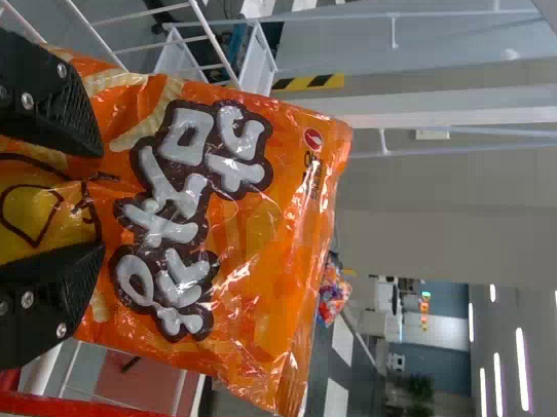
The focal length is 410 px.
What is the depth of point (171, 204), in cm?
16.8
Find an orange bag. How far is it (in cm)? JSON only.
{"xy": [209, 195], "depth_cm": 17.2}
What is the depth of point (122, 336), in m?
0.17
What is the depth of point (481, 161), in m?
1.39
